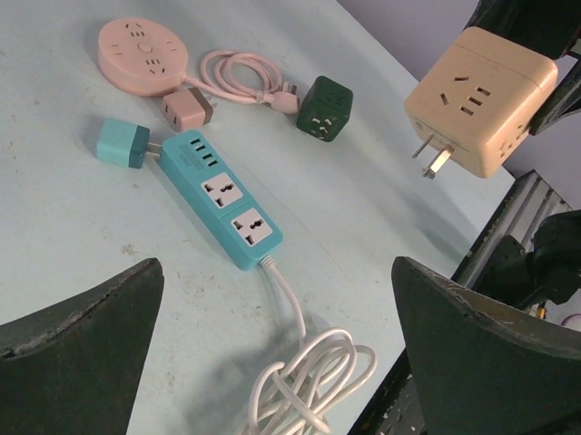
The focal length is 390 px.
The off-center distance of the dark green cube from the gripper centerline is 60 millimetres to the right.
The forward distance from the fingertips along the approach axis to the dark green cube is 348 millimetres.
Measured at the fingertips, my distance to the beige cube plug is 143 millimetres.
